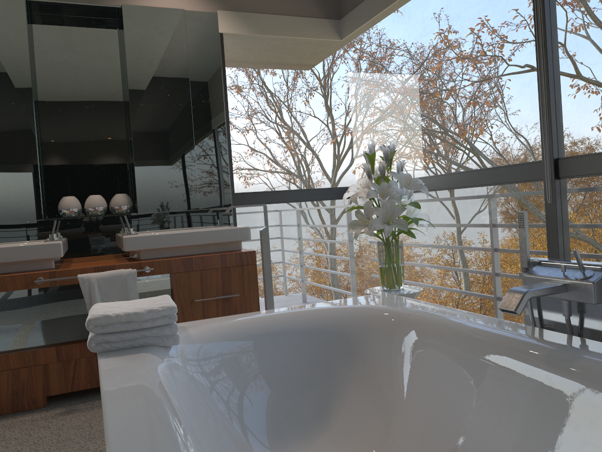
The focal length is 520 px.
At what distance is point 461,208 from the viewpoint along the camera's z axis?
476 centimetres

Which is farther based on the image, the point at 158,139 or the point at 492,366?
the point at 158,139

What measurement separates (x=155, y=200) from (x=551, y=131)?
233 centimetres

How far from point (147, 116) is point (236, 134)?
274 cm

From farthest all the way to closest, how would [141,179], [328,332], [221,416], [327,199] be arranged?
[327,199], [141,179], [328,332], [221,416]

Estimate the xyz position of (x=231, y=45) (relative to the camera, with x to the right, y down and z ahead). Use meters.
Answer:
(-1.22, -3.10, 9.21)

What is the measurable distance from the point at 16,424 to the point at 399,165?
2.28 metres

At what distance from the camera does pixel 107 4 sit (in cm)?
330

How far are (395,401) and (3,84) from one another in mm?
2786

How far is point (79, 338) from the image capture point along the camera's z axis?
2.83 m

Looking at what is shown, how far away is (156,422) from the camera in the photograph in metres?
1.12

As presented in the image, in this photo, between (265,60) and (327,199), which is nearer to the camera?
(327,199)

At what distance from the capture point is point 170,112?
134 inches

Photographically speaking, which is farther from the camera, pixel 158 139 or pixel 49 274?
pixel 158 139

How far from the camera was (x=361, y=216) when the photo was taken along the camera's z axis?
2656 millimetres

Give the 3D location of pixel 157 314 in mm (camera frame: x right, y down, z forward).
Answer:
(-497, 324, 1804)

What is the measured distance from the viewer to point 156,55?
11.1 ft

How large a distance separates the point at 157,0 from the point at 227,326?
2381 mm

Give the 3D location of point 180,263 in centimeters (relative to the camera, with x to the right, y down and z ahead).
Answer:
(-69, 24, 299)

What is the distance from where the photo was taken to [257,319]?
217 centimetres

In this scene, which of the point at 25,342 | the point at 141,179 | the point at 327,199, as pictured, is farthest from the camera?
the point at 327,199

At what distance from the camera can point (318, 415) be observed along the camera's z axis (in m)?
2.04

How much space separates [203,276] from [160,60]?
1.46 meters
